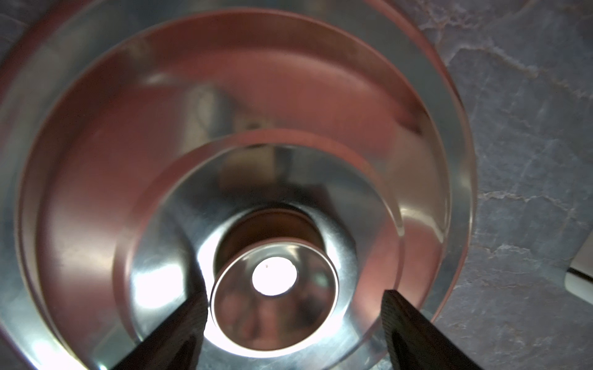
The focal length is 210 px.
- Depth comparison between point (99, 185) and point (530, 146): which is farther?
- point (530, 146)
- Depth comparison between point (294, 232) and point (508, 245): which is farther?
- point (508, 245)
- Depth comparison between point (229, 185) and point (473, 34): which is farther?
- point (473, 34)
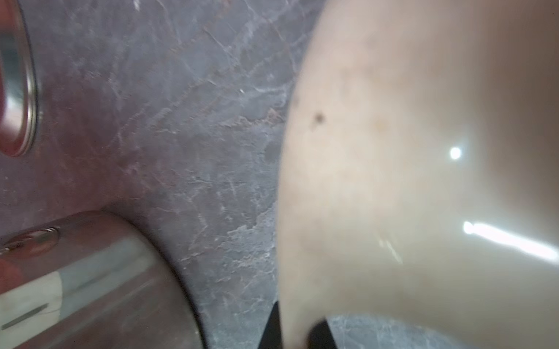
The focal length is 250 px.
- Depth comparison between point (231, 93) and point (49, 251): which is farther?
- point (49, 251)
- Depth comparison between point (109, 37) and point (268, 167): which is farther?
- point (109, 37)
